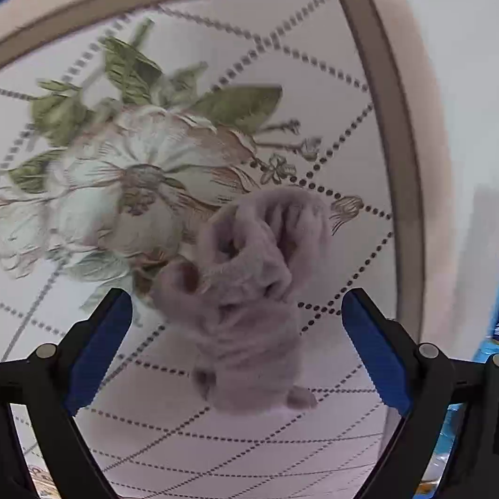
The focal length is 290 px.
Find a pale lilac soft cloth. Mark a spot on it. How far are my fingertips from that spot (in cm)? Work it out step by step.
Where the fingertips would meet: at (234, 285), depth: about 13.1 cm
Pale lilac soft cloth: at (262, 245), depth: about 9.4 cm
Ahead = object depth - fingertip depth = 9.4 - 13.1 = -3.7 cm
Right of the fingertips: about 0.9 cm
Down from the fingertips: about -2.3 cm
Distance = sqrt(ahead^2 + right^2 + down^2) = sqrt((-3.7)^2 + 0.9^2 + (-2.3)^2) = 4.4 cm
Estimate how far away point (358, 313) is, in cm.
8.8
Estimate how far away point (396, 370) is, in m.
0.058
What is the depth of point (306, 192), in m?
0.108
